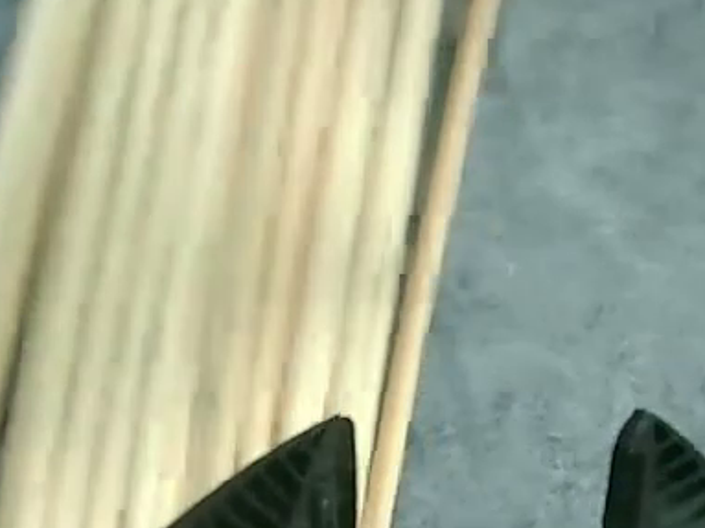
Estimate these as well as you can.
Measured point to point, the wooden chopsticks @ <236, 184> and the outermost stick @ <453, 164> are 2 inches apart.
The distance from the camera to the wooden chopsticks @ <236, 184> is 7 inches.
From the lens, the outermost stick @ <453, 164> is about 7 inches away.
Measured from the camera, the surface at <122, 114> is 6 inches away.
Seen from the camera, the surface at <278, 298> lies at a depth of 7 inches.
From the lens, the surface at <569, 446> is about 7 inches away.
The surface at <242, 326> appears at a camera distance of 6 inches.
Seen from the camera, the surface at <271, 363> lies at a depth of 6 inches.
